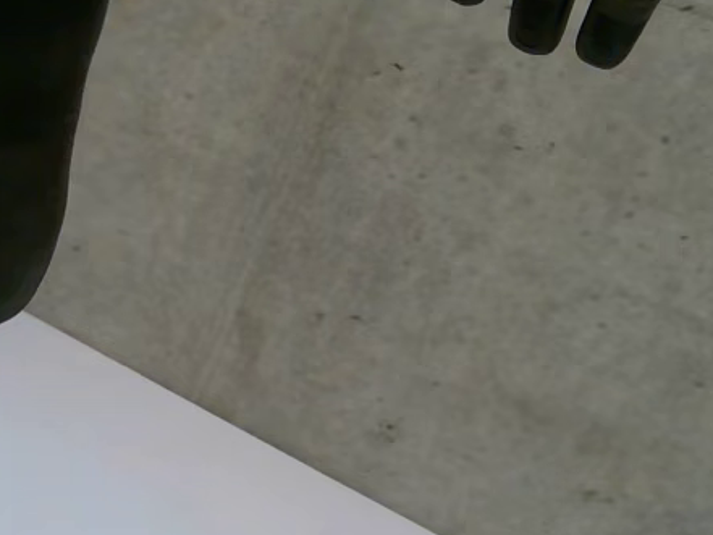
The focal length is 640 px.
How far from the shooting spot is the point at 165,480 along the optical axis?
57.3 centimetres

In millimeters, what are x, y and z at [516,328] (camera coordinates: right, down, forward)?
(156, 59, 630)

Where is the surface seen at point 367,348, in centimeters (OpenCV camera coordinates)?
(1.2, 8.3, 66.9)

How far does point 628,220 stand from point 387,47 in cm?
28.9

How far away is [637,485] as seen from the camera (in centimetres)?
61.2

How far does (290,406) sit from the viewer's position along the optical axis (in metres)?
0.693

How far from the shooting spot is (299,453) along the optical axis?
692mm

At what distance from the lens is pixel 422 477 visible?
2.174 feet

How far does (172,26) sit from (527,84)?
39.5 centimetres

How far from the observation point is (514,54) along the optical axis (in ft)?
2.003

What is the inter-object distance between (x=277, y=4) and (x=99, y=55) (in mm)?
225

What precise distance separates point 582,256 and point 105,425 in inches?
19.05

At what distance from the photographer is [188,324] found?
71.7 centimetres

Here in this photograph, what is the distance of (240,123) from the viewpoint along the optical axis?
0.686 m

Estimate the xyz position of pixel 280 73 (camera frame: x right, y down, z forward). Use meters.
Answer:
(-0.081, -0.208, 0.671)

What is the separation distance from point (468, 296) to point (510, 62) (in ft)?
0.765

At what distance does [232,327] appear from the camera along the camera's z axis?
704 mm

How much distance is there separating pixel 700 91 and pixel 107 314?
0.660m
